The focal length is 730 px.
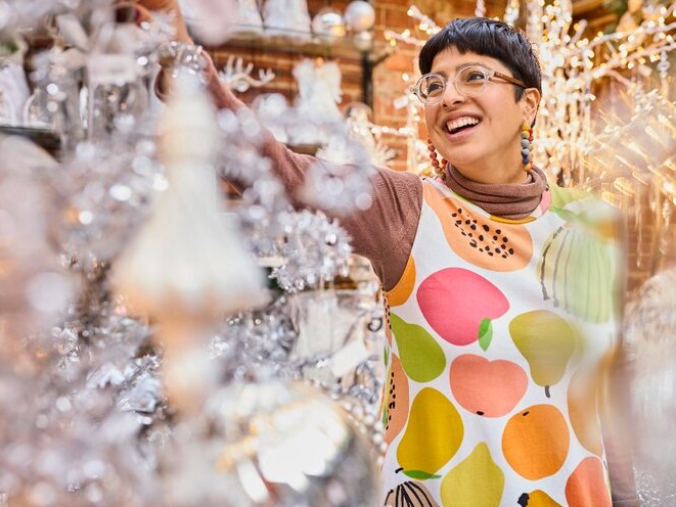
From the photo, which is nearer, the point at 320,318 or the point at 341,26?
the point at 320,318

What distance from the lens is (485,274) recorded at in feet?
2.97

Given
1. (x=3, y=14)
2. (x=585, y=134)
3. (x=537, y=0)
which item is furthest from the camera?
(x=537, y=0)

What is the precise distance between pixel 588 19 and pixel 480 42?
2.19 meters

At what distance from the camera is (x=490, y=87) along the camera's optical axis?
959 millimetres

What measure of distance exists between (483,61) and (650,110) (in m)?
0.37

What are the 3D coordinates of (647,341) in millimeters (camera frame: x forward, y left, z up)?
(502, -218, -62)

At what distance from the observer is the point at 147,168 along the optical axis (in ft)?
1.16

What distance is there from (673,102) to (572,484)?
1.60ft

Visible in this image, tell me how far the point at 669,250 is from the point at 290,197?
0.29 metres

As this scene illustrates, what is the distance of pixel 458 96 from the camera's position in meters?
0.95

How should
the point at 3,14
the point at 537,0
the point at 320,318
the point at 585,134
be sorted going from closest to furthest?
1. the point at 3,14
2. the point at 320,318
3. the point at 585,134
4. the point at 537,0

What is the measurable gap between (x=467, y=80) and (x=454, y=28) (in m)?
0.08

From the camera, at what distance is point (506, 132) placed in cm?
98

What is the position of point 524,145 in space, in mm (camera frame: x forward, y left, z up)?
(1042, -270, 157)

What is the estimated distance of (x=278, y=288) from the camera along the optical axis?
65cm

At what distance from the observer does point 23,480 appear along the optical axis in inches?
11.6

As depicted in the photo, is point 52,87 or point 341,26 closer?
point 52,87

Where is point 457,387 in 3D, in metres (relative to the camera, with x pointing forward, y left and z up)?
(0.89, -0.15, -0.16)

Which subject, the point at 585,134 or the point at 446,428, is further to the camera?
the point at 585,134

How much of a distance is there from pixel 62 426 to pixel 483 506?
0.65 meters

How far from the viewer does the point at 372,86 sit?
114 inches

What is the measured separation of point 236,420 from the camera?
354 millimetres
